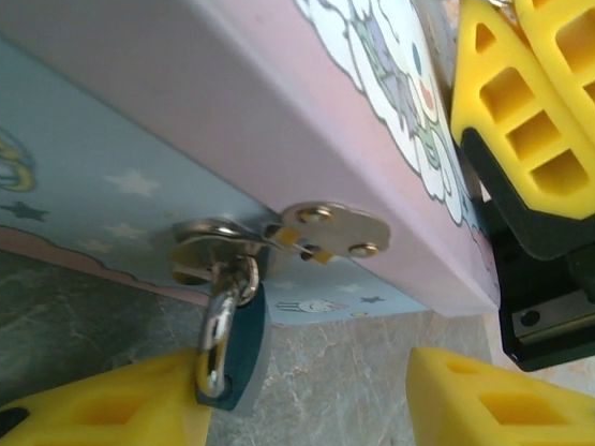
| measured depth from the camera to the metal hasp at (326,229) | 6.5 cm |
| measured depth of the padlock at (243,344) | 8.2 cm |
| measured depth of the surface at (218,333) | 7.4 cm |
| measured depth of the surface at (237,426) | 12.6 cm |
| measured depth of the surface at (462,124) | 10.6 cm |
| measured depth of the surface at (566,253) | 10.4 cm |
